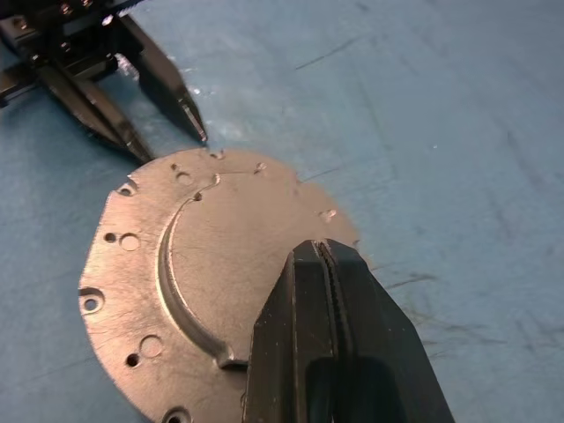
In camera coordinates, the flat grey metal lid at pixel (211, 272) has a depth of 10 cm.
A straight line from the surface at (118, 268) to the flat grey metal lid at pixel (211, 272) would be 3 cm long.
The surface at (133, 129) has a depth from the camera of 17 cm.
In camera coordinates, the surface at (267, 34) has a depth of 25 cm.
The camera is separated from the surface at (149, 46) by 19 cm.
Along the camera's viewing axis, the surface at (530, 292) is 18 cm out.
